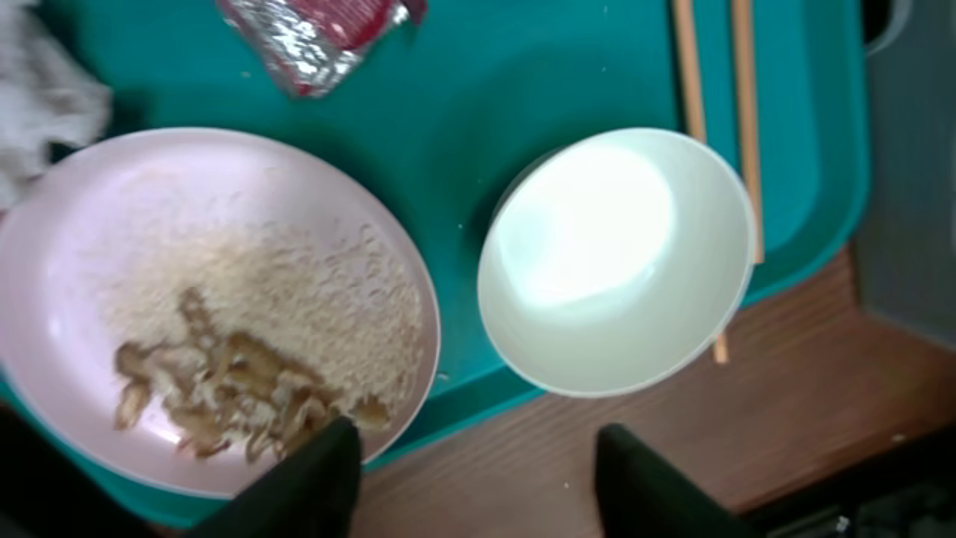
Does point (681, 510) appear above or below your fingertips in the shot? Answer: below
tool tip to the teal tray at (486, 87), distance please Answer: 158 millimeters
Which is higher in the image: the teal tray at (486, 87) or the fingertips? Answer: the teal tray at (486, 87)
